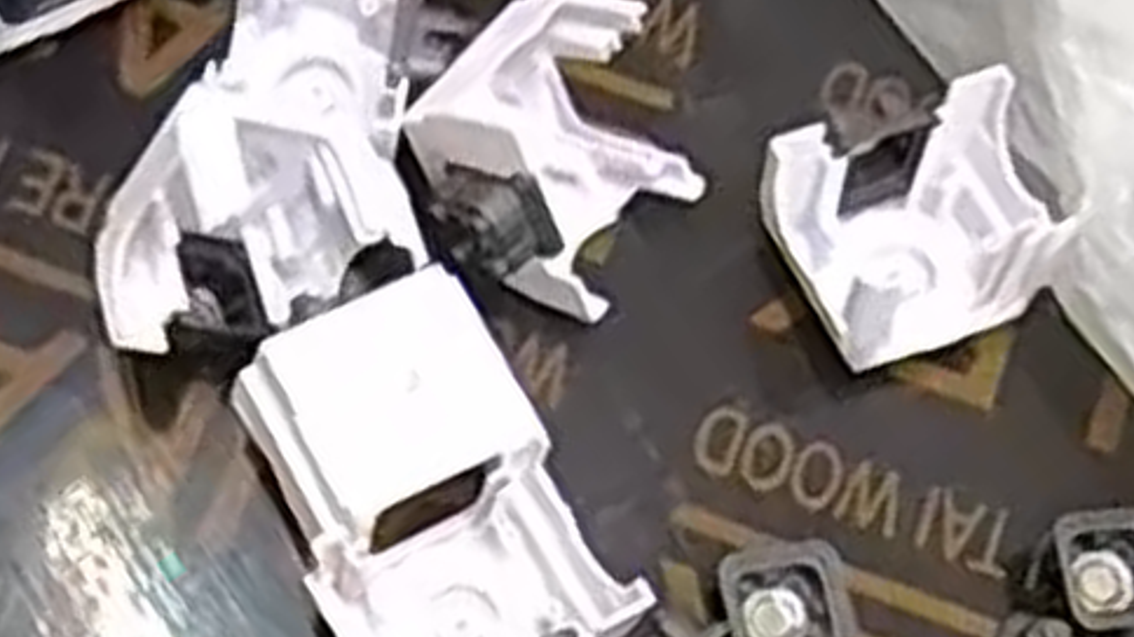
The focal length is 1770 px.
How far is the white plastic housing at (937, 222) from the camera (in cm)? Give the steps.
Opposite edges: (761, 214), (1014, 108)
Actual size ≈ 6.2 cm
Size in the image = sqrt((1014 - 761)^2 + (214 - 108)^2) = 274 px
Distance from the camera = focal length * actual size / size in the image = 1770 * 6.2 / 274 = 40.1 cm
